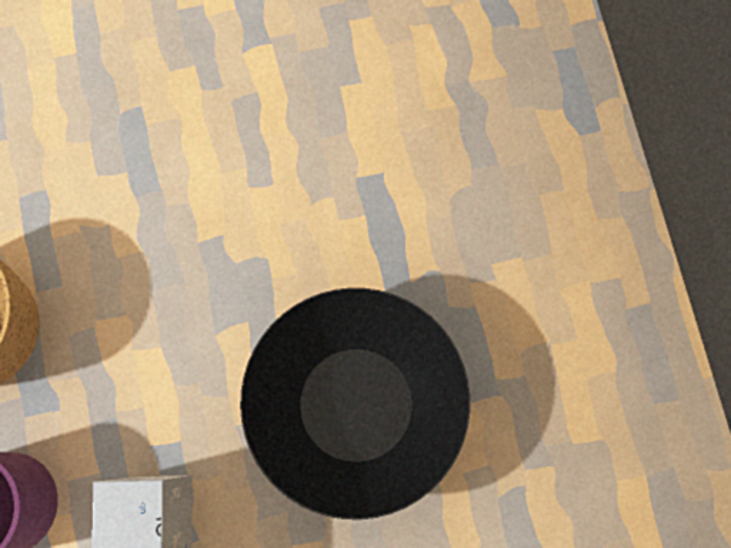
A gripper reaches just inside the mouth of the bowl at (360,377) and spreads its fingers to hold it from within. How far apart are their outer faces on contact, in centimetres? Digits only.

15

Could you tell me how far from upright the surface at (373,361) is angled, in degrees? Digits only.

89

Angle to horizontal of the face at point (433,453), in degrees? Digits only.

56

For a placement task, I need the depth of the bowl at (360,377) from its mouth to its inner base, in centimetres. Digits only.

6

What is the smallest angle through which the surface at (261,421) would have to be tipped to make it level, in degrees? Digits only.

59

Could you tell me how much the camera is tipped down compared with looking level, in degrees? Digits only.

79

